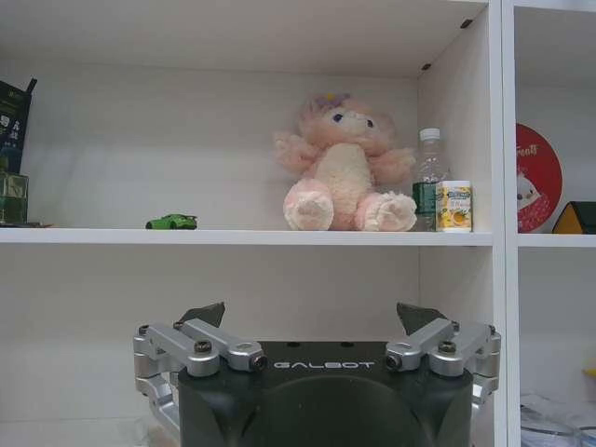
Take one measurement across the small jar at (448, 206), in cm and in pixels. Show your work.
True size ≈ 4.9 cm
Opposite edges: (436, 206), (470, 206)
Apparent size = 470 − 436 = 34 px
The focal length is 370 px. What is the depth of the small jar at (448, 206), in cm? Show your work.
Depth = focal length × true size / apparent size = 370 × 4.9 / 34 = 53.3 cm
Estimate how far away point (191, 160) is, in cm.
70.5
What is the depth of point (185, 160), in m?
0.704
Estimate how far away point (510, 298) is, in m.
0.500
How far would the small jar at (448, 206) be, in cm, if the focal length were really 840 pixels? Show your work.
Depth = focal length × true size / apparent size = 840 × 4.9 / 34 = 121.1 cm
